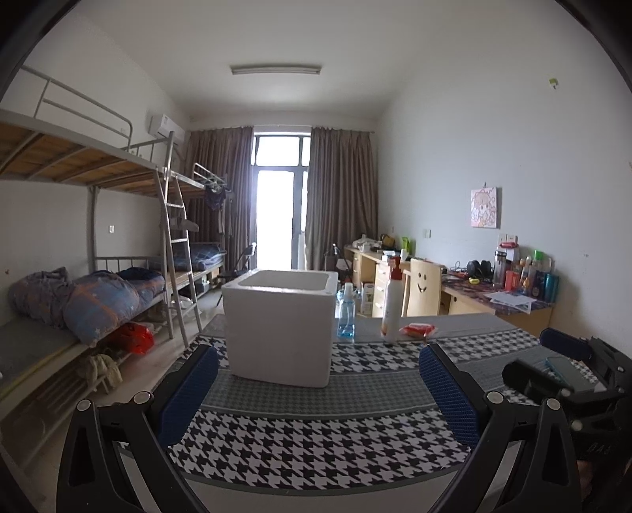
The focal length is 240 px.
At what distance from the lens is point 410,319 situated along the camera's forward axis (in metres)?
0.675

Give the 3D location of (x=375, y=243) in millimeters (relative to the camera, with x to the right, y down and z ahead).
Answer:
(746, -404, 3105)

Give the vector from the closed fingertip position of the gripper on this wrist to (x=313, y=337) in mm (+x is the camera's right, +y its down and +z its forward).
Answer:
(-6, 56, 211)

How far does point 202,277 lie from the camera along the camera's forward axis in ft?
9.815

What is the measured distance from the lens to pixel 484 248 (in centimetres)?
147.2

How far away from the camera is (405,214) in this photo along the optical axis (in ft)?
9.464

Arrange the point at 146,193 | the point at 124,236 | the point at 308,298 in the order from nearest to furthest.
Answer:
the point at 308,298, the point at 124,236, the point at 146,193

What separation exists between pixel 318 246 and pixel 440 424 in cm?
373.3

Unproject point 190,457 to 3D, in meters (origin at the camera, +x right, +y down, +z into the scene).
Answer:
(-0.145, 0.208, 0.189)

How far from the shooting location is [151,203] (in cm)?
278.7

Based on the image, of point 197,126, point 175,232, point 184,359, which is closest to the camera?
point 184,359

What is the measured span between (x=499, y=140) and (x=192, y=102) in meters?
4.126

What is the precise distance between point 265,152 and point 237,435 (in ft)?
13.955

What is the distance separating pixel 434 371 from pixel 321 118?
4.423 metres

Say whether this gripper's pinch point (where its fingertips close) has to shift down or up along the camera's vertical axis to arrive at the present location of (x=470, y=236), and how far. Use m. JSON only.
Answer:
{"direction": "up", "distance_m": 0.332}

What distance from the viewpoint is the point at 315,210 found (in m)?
3.829

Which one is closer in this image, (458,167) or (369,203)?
(458,167)

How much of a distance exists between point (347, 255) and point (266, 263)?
1.375m

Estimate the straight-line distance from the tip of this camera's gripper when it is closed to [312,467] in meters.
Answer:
0.191

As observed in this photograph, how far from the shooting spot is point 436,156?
2025 millimetres

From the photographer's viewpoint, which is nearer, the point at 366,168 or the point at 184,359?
the point at 184,359

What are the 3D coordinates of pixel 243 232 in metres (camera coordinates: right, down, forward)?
(-1.196, -0.678, 3.730)

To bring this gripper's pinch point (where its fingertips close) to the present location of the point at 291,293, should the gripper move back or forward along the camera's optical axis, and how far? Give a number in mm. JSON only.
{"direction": "forward", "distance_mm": 201}

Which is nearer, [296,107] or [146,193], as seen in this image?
[146,193]

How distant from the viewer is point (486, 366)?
1.277ft

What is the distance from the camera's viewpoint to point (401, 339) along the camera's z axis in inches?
21.56

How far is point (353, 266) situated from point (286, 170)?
2.001 metres
